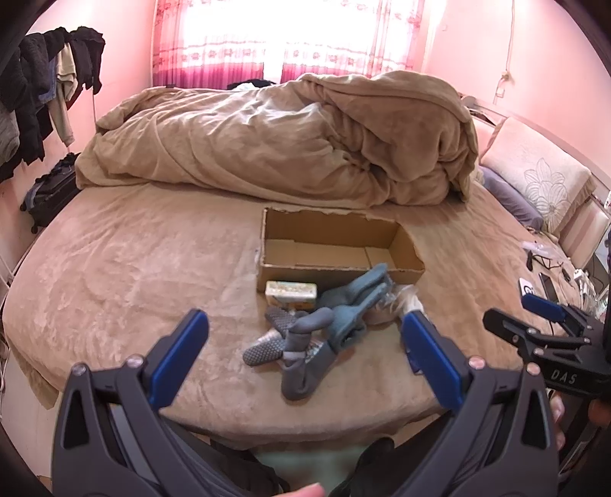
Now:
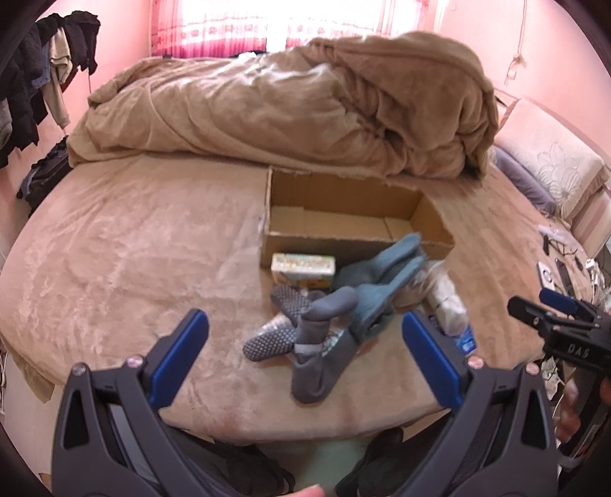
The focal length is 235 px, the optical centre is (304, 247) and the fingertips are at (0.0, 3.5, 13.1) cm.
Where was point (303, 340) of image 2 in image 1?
[290, 349]
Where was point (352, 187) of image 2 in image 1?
[335, 222]
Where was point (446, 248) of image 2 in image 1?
[417, 273]
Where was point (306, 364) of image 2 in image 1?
[292, 367]
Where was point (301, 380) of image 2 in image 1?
[288, 380]
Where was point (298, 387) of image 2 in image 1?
[286, 386]
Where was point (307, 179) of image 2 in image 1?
[296, 216]
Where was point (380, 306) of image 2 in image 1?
[351, 322]
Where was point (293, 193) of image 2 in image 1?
[285, 228]
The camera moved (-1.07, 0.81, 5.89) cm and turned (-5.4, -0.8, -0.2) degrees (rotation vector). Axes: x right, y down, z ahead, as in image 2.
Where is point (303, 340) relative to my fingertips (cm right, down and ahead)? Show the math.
Match in image 1: (290, 349)
Lens distortion: too large to triangulate
Estimated depth ~ 18.2 cm
Right of the camera ~ 0.0 cm
Down from the camera ~ 7.7 cm
Offset = (right, down, depth) - fingertips = (0.0, 7.7, 18.2) - (0.0, 3.5, 13.1) = (0.0, 4.2, 5.1) cm
Is that point where the fingertips would close? no
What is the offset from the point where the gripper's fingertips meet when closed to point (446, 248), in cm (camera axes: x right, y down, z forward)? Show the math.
Match in image 1: (417, 273)
Lens distortion: too large to triangulate
Estimated depth ~ 27.0 cm
Right of the camera ~ 18.9 cm
Down from the camera ~ 0.2 cm
Offset = (right, down, depth) - fingertips = (18.9, 0.2, 27.0) - (0.0, 3.5, 13.1) = (18.9, -3.3, 13.9) cm
Is that point where the fingertips would close? no
